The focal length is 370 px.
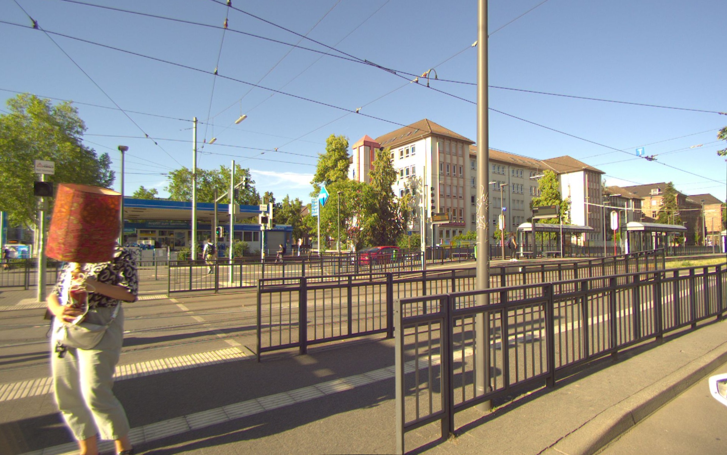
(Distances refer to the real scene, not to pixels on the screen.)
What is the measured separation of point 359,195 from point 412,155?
55.0 feet

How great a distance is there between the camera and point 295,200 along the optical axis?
258 ft

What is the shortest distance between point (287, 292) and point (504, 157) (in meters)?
73.7

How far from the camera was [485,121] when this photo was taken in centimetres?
329

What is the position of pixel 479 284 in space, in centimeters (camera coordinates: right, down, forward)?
(98, 45, 320)

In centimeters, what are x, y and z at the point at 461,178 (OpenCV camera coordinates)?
(1511, -791, 5942)

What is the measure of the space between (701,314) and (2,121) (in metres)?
51.7

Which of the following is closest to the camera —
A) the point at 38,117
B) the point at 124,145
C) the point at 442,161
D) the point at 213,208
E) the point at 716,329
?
the point at 716,329

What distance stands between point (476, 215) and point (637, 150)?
1872 cm

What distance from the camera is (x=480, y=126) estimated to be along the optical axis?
3208 millimetres

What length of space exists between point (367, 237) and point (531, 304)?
45499mm

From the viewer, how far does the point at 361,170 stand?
61643 millimetres

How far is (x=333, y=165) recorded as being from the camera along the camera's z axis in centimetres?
6300

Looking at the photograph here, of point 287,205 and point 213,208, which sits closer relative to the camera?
point 213,208

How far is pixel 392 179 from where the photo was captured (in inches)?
2456

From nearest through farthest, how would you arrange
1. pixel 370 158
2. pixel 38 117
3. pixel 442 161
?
pixel 38 117 → pixel 442 161 → pixel 370 158

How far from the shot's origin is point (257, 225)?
53651 mm

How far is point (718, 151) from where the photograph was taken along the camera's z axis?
16265 mm

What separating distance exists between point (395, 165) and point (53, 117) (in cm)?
4207

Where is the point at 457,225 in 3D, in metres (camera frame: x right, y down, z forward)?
(14.30, -0.79, 58.57)

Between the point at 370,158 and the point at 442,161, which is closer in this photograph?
the point at 442,161

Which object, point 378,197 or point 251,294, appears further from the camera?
point 378,197

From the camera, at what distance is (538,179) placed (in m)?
70.4
